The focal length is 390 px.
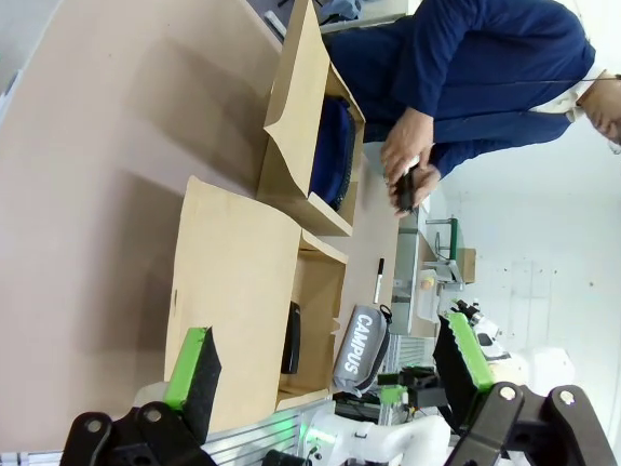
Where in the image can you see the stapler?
[292,337]

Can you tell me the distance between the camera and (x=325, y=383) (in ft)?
2.044

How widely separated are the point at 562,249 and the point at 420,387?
3.392 metres

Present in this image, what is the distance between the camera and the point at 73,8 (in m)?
0.278

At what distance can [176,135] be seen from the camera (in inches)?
16.55

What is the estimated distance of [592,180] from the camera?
2873mm

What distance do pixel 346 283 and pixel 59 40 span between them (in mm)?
754

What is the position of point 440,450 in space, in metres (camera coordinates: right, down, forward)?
(0.331, 0.553, 0.856)

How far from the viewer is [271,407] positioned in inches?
17.49

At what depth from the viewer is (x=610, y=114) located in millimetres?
688

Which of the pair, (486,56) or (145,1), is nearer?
(145,1)

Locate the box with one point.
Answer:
[231,291]

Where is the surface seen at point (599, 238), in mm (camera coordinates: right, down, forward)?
(2723, 55, 2983)

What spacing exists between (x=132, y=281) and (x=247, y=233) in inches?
5.21

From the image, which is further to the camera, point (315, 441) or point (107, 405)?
point (315, 441)

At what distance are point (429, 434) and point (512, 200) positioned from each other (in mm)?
3165

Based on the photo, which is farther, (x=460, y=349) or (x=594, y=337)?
(x=594, y=337)

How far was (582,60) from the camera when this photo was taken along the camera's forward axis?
25.70 inches

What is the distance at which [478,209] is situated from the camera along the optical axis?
11.781 feet

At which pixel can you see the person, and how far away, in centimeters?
[481,62], 70.5 centimeters
